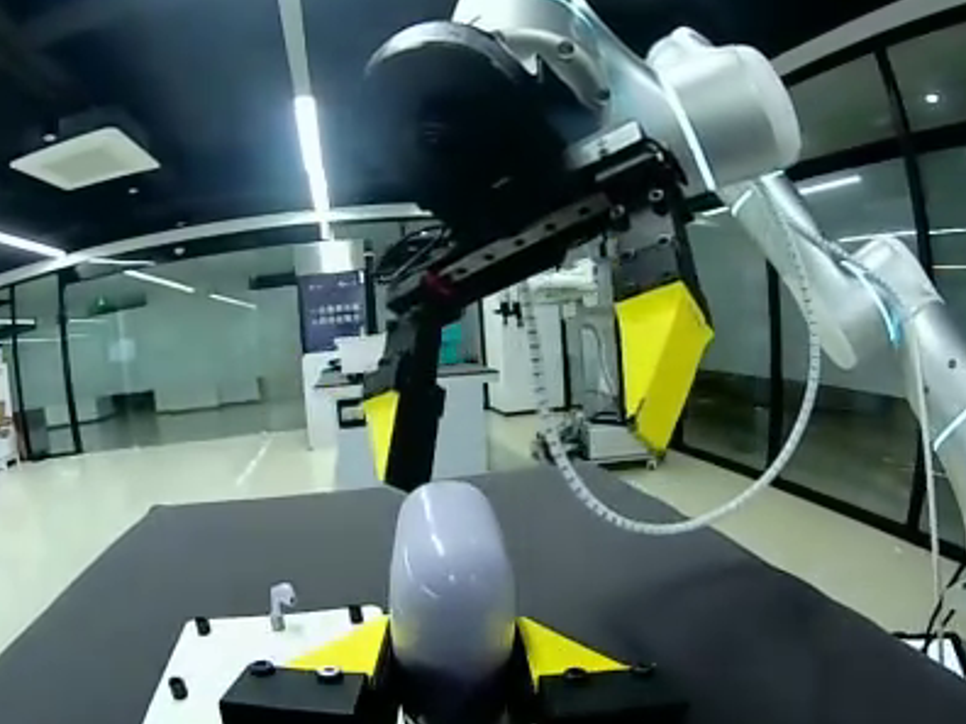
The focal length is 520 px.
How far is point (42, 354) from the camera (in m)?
4.090
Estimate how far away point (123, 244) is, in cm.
411.7
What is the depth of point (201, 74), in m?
2.094
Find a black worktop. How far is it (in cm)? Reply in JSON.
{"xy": [781, 676], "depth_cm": 24.4}
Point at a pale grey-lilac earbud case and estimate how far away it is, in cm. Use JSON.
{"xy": [447, 564], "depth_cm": 9.2}
